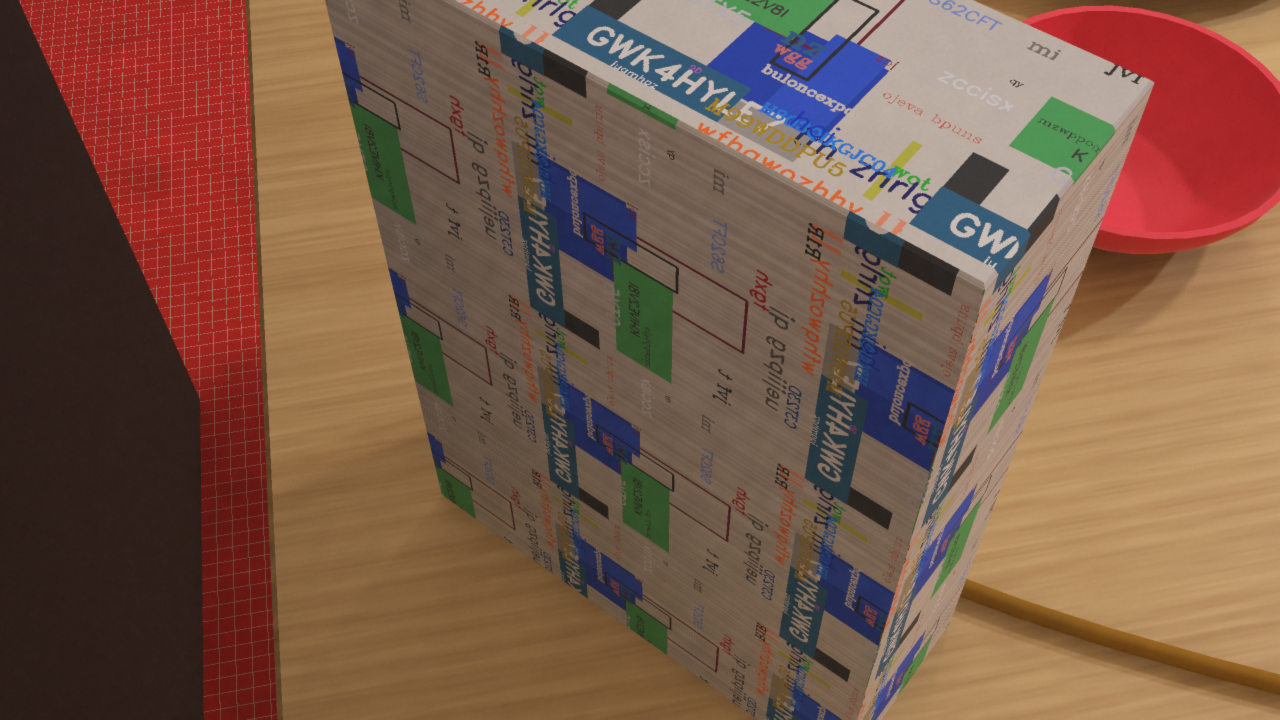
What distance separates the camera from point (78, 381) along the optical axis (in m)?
0.921

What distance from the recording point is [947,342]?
9.21 inches

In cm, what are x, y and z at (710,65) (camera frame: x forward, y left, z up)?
(25.0, -1.3, 5.2)

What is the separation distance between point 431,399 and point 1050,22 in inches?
11.38

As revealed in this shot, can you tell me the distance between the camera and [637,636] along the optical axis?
16.51 inches

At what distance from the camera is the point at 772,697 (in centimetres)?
38.4

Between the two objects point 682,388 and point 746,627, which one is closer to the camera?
point 682,388

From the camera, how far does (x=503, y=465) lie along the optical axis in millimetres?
398

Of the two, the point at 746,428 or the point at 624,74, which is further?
the point at 746,428

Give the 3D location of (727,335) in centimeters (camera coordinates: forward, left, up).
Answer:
(27.6, -1.7, 0.5)

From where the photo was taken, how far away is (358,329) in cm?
48.9

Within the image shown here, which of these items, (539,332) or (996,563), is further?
(996,563)

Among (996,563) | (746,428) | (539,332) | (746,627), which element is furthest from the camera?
(996,563)

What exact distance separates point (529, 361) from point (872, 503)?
9.8 centimetres

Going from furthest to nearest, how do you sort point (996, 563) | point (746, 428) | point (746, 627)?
point (996, 563) > point (746, 627) > point (746, 428)

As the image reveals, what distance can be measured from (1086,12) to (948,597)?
0.858ft

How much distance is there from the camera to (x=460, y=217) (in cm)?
31.5

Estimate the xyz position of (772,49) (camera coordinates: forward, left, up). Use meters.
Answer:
(0.252, -0.024, 0.056)

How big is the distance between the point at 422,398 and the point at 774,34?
0.186 meters

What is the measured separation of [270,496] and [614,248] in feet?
0.701

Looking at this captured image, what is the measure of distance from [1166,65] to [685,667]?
0.304m

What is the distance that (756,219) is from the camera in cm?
24.5

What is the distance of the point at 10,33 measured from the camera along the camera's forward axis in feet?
2.942
